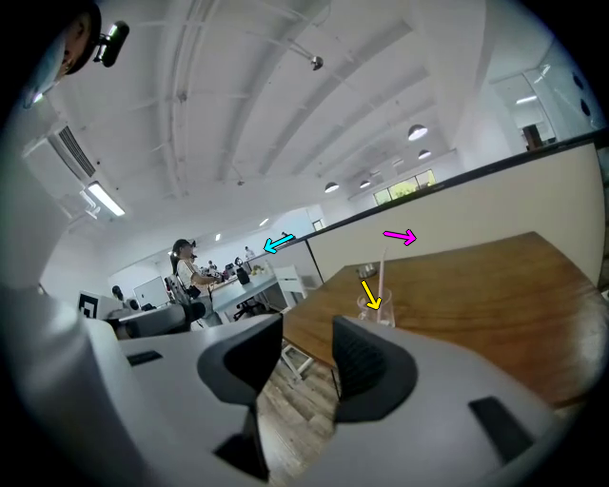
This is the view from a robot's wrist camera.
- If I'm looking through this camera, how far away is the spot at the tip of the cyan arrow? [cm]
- 522 cm
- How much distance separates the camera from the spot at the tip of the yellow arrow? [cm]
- 27 cm
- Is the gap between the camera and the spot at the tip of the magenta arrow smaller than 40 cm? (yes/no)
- no
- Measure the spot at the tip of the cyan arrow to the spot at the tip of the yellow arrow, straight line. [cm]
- 522 cm
